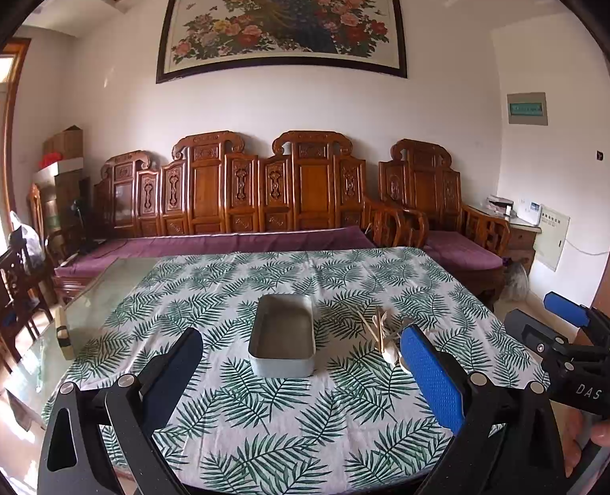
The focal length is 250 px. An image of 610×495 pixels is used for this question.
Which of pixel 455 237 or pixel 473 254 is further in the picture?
pixel 455 237

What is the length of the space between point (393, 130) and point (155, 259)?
1.649m

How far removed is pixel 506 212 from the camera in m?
1.459

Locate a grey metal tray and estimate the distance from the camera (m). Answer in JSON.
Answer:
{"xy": [283, 338], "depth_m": 0.503}

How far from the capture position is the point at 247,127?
1.456m

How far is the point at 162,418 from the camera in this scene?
6.3 cm

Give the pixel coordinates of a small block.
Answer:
[63,334]

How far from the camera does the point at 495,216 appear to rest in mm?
1243

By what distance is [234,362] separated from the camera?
0.430 metres

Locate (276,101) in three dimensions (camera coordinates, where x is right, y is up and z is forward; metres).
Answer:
(-0.182, 0.970, 1.409)

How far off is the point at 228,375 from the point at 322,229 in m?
1.265

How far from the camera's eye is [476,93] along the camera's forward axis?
4.605 ft

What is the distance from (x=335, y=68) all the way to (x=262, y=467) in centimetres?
191.1

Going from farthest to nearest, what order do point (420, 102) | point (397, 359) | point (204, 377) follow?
point (420, 102) > point (397, 359) > point (204, 377)

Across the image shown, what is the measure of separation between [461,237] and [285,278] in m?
1.370

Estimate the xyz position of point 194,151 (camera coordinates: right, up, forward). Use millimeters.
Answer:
(-735, 653, 1439)

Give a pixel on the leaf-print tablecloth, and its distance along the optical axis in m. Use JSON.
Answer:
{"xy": [286, 406], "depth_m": 0.342}

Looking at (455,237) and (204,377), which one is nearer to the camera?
(204,377)

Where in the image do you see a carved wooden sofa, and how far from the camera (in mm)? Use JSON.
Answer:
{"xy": [262, 195], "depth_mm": 1524}

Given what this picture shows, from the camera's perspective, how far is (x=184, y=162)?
1.449 meters

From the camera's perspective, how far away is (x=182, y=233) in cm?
151.3
